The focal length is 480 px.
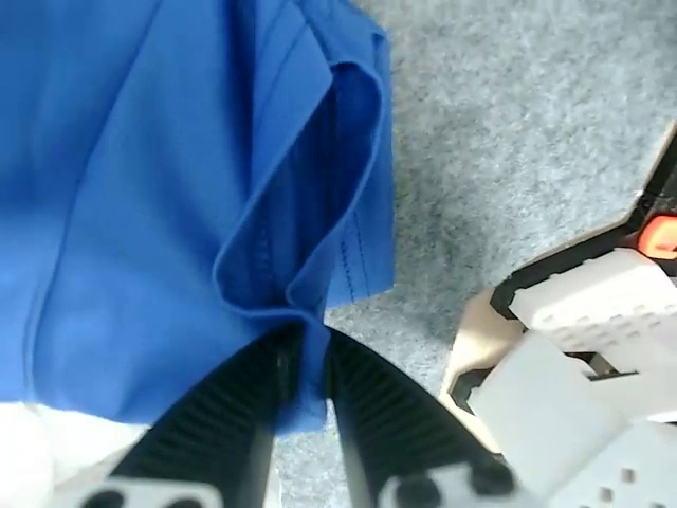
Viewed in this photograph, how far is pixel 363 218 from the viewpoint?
0.154 m

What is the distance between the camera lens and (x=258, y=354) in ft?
0.387

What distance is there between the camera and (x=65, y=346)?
0.462ft

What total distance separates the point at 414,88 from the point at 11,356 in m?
0.146

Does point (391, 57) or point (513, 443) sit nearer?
point (391, 57)

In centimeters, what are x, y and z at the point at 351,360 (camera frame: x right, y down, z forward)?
(0.3, 2.5, 11.6)

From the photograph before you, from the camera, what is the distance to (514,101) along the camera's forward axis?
162 millimetres

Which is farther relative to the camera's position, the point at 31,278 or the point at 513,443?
the point at 513,443

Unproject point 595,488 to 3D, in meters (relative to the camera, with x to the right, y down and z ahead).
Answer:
(0.085, 0.077, 0.158)

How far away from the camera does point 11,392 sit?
0.144 m

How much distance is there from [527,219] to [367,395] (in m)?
0.116

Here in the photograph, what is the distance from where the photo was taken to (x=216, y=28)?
121mm

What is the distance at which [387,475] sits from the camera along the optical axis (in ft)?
0.266

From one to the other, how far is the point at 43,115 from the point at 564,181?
172 millimetres

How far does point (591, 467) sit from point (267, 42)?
16.5 cm

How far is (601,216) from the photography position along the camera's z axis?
195 millimetres

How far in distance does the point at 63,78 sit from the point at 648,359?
0.235m

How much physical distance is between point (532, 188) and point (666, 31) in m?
0.067

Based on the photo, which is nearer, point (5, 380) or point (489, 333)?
point (5, 380)

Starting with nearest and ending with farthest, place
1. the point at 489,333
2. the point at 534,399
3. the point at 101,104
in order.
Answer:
the point at 101,104 → the point at 534,399 → the point at 489,333

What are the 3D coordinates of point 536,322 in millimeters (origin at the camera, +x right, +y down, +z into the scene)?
(82, 28, 198)

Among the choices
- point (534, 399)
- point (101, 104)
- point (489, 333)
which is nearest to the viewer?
point (101, 104)

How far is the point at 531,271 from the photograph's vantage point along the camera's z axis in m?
0.201
